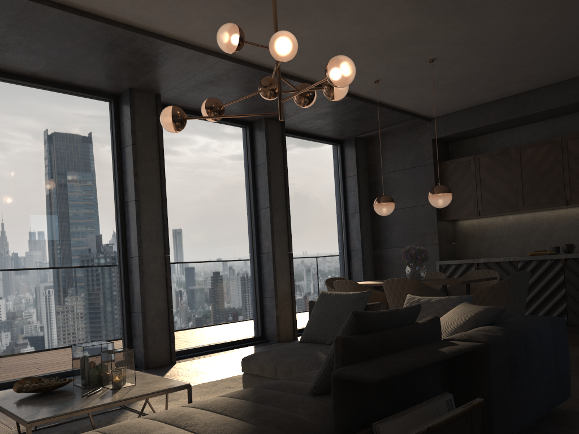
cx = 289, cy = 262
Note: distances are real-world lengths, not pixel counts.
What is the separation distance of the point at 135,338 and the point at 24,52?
2.93m

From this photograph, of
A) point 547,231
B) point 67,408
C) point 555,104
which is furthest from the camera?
point 547,231

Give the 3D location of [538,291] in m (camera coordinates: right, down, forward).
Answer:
(3.12, 0.36, 6.26)

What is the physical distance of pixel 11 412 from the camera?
262 centimetres

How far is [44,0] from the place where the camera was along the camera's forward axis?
3638 mm

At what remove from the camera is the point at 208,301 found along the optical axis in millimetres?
6253

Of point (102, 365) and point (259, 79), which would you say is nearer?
point (102, 365)

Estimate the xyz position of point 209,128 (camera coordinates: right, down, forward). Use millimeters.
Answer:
(-1023, -1717, 6385)

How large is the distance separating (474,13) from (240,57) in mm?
2138

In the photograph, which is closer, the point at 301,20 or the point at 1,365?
the point at 301,20

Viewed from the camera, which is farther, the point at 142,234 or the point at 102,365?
the point at 142,234

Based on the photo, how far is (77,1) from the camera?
146 inches

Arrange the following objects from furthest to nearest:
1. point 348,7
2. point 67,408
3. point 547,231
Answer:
1. point 547,231
2. point 348,7
3. point 67,408

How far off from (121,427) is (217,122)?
16.7ft

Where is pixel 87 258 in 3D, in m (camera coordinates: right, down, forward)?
(-2.12, -0.04, 5.22)

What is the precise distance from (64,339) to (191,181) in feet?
7.76

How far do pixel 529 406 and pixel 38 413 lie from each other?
8.50ft

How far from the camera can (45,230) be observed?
4954 mm

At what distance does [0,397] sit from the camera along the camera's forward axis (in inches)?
117

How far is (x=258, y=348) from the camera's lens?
20.6 ft

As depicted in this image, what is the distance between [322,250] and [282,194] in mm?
1321

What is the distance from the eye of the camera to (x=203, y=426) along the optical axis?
6.49 feet

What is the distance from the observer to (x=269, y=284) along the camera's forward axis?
6.69 metres
